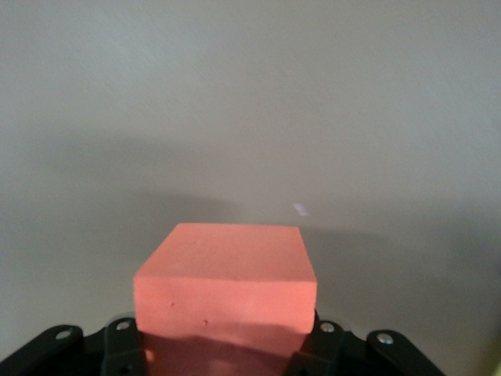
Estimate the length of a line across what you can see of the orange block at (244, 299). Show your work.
True size ≈ 6.3 cm
Endpoints: (135, 299), (315, 299)
Size in pixels = 315 - 135 = 180 px
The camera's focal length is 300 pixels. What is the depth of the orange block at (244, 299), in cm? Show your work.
Distance from the camera = focal length × true size / size in pixels = 300 × 6.3 / 180 = 10.5 cm
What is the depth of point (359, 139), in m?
0.245
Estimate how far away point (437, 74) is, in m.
0.229
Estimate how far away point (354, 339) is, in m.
0.113
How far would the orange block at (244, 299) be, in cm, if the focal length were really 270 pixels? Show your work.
Distance from the camera = focal length × true size / size in pixels = 270 × 6.3 / 180 = 9.4 cm
